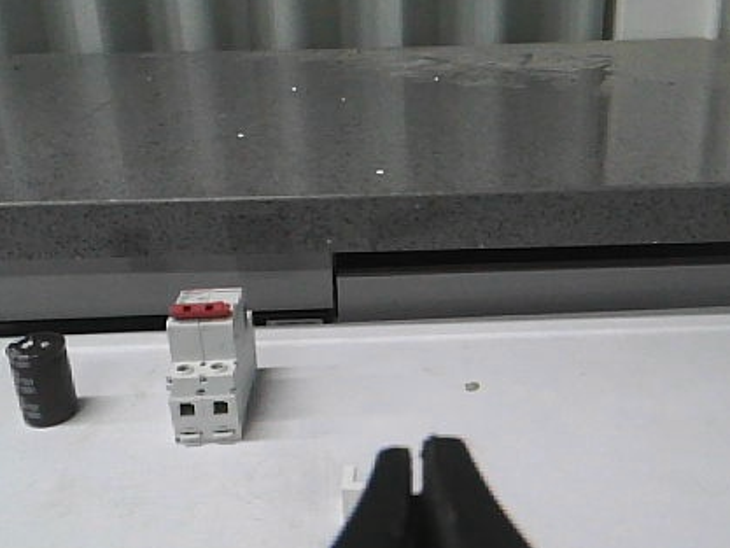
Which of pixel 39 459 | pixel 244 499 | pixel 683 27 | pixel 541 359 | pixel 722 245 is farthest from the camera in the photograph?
pixel 683 27

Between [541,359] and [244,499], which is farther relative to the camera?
[541,359]

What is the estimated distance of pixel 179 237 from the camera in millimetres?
563

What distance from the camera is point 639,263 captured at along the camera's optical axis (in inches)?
23.23

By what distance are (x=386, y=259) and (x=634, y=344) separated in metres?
0.177

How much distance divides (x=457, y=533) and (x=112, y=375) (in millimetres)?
493

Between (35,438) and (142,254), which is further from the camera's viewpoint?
(142,254)

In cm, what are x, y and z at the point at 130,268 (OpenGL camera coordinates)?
(-15.6, 0.3, -58.5)

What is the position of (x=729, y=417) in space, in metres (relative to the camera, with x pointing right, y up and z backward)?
(0.202, -0.080, -0.471)

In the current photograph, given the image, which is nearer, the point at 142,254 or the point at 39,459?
the point at 39,459

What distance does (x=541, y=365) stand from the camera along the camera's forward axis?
0.535 meters

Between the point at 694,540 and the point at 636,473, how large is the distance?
0.169 feet

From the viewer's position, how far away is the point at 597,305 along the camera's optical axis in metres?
0.601

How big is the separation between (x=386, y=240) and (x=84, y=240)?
0.632 ft

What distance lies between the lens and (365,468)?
446 millimetres

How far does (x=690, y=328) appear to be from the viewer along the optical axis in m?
0.569

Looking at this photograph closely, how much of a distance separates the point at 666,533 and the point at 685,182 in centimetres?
24.7

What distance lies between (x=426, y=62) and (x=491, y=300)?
1.544 ft

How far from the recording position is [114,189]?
57.8cm

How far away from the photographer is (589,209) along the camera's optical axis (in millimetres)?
549

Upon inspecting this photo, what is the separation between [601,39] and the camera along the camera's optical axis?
1.108m

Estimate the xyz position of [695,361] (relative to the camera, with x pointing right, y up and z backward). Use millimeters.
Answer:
(207, -55, -530)

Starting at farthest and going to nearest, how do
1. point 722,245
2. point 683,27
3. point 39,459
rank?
1. point 683,27
2. point 722,245
3. point 39,459
